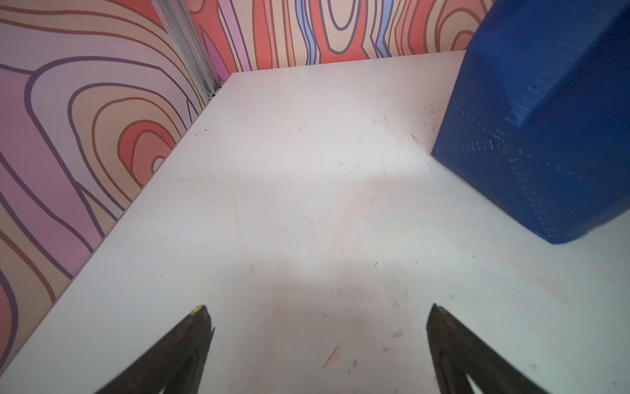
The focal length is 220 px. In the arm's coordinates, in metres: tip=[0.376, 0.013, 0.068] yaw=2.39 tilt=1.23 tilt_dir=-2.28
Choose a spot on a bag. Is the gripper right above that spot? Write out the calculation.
Bag: at (535, 134)
Going straight down, the gripper lands at: (327, 349)
Offset right in the picture ≈ 0.137 m
Offset up in the picture ≈ 0.090 m
Picture right, in the arm's axes = (cos(yaw), sin(yaw)) = (cos(2.39), sin(2.39)) = (-0.731, 0.683)
Picture up, in the arm's axes = (-sin(yaw), cos(yaw)) = (-0.683, -0.731)
Move = offset right * picture right + offset up * picture up = 0.137 * (-0.731, 0.683) + 0.090 * (-0.683, -0.731) = (-0.162, 0.028) m
Target = tip + move = (0.376, 0.013) + (-0.162, 0.028) = (0.214, 0.041) m
Distance to move = sqrt((-0.162)^2 + 0.028^2) = 0.164 m
Lined up (within 0.02 m)? 0.164 >= 0.02, so no
